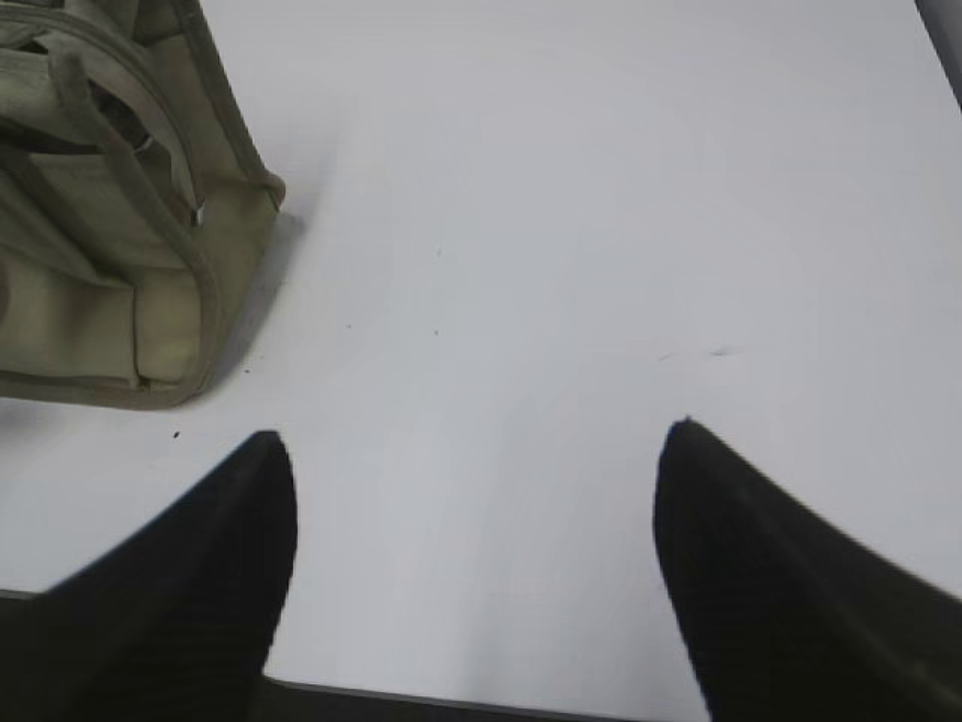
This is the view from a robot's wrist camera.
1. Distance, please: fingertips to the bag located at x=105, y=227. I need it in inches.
The separation between the fingertips and the bag located at x=105, y=227 measures 10.3 in.
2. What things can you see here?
A fabric bag, a white table, two dark gripper fingers
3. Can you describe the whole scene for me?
A mostly bare white tabletop has a few small dark marks on it. An olive-khaki fabric bag with darker edging is partly in view at the upper left. Two dark, blurry gripper fingers reach in from the bottom corners.
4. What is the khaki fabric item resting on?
It is resting on the white tabletop.
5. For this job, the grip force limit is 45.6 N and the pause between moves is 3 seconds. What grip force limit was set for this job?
The grip force limit is 45.6 N.
